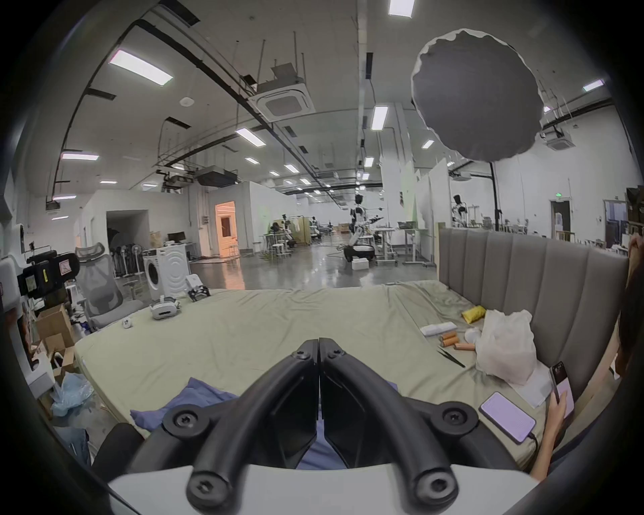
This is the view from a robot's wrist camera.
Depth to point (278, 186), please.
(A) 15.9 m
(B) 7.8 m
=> (B) 7.8 m
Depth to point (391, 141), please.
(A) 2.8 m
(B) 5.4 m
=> (B) 5.4 m
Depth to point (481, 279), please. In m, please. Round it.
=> 0.6 m.
